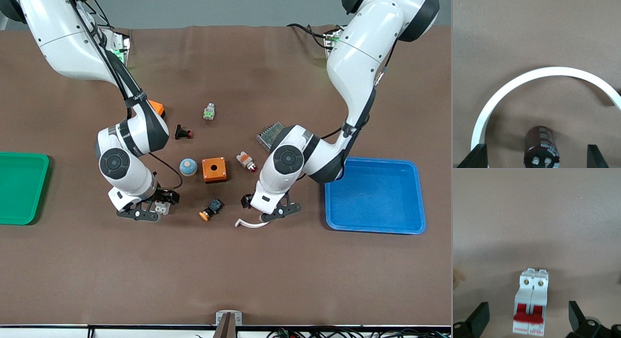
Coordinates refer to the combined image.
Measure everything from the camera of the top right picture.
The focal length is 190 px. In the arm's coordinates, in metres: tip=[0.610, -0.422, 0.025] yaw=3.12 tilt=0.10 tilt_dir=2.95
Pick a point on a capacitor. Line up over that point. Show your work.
Capacitor: at (541, 150)
Spot straight below the gripper: (537, 158)
Gap right in the image ≈ 0.004 m
Gap up in the image ≈ 0.014 m
Image right, in the arm's axes = (cos(yaw), sin(yaw)) = (cos(3.12), sin(3.12)) = (-1.000, 0.022)
Image up, in the arm's axes = (-sin(yaw), cos(yaw)) = (-0.022, -1.000)
Move = gap right × image right + gap up × image up = 0.004 × (-1.000, 0.022) + 0.014 × (-0.022, -1.000) = (-0.004, -0.014) m
Target = tip + move = (0.610, -0.422) + (-0.004, -0.014) = (0.606, -0.436) m
Length of the move = √((-0.004)² + (-0.014)²) = 0.015 m
Lined up before the move (within 0.02 m)? 0.015 < 0.02, so yes
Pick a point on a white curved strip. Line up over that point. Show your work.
White curved strip: at (536, 74)
Spot straight below the gripper: (537, 158)
Gap right in the image ≈ 0.001 m
Gap up in the image ≈ 0.075 m
Image right, in the arm's axes = (cos(yaw), sin(yaw)) = (cos(3.12), sin(3.12)) = (-1.000, 0.022)
Image up, in the arm's axes = (-sin(yaw), cos(yaw)) = (-0.022, -1.000)
Move = gap right × image right + gap up × image up = 0.001 × (-1.000, 0.022) + 0.075 × (-0.022, -1.000) = (-0.003, -0.075) m
Target = tip + move = (0.610, -0.422) + (-0.003, -0.075) = (0.607, -0.497) m
Length of the move = √((-0.003)² + (-0.075)²) = 0.075 m
Lined up before the move (within 0.02 m)? 0.075 ≥ 0.02, so no
